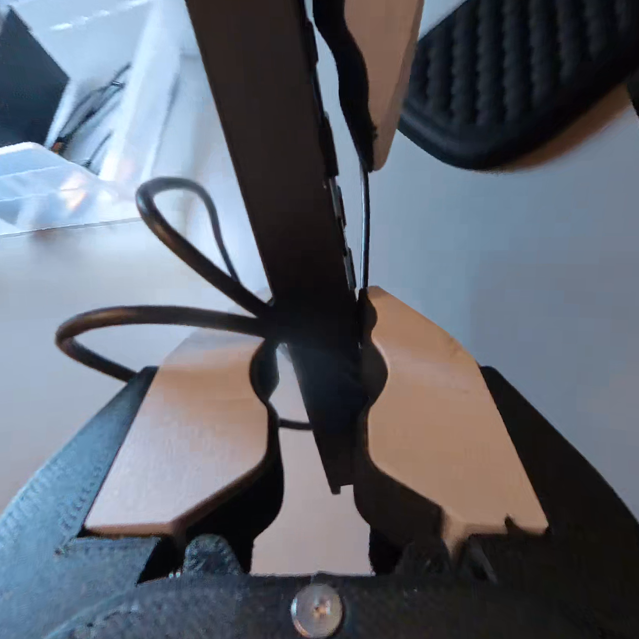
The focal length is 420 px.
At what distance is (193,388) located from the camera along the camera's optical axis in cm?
8.8

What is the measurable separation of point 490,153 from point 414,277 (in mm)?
91

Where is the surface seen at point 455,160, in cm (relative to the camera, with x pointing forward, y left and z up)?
(27.8, -8.9, 10.4)

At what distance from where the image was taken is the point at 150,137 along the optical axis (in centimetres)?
36.1

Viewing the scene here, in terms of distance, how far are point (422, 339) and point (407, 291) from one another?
167 millimetres

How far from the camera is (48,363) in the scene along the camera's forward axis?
0.335 m

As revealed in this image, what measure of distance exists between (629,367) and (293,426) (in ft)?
0.597

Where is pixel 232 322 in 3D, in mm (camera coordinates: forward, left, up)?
(104, 22, -1)

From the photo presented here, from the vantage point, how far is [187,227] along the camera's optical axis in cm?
34.0

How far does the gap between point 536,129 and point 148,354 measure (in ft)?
0.981

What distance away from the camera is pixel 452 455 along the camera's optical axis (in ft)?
0.241

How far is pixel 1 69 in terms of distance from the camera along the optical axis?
1.244ft

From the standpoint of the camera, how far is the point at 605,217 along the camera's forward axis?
0.243 metres

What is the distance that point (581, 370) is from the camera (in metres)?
0.221

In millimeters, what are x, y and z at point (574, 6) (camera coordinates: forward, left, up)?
(276, -166, 203)

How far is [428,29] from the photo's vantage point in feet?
1.091
